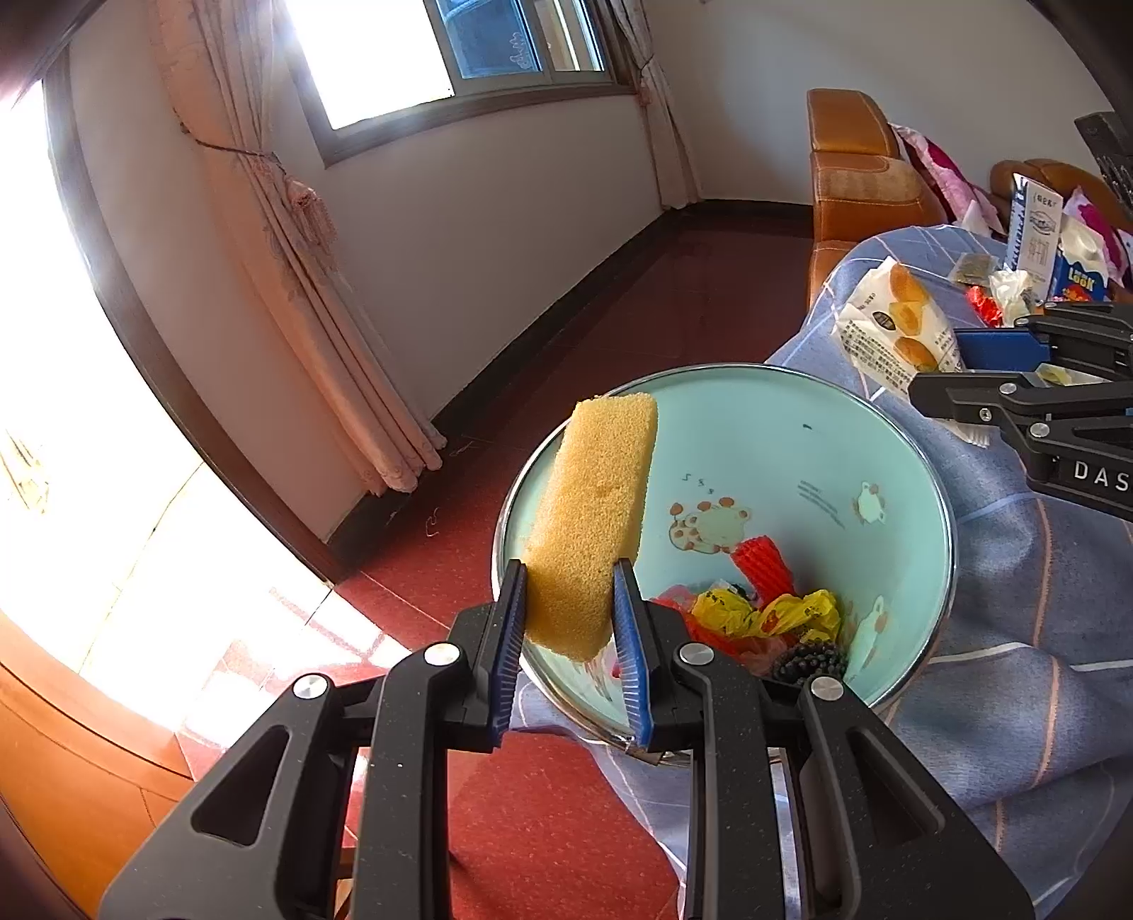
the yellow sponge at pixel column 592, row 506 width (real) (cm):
3
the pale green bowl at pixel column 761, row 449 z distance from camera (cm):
28
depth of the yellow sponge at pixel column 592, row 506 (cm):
13
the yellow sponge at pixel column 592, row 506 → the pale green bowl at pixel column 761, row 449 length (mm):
198
